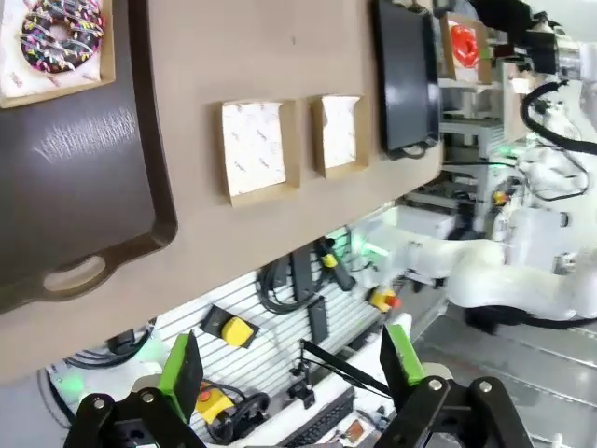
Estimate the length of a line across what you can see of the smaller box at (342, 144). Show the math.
Actual size ≈ 14.8 cm
Endpoints: (339, 95), (344, 175)
Apparent size = sqrt((344 - 339)^2 + (175 - 95)^2) = 80 px
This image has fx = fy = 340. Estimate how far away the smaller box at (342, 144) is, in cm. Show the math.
Distance from the camera = focal length * actual size / apparent size = 340 * 14.8 / 80 = 62.9 cm
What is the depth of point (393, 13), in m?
0.65
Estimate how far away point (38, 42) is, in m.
0.22
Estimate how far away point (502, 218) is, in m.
2.17
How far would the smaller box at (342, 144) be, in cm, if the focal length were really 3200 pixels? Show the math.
Distance from the camera = focal length * actual size / apparent size = 3200 * 14.8 / 80 = 592.0 cm
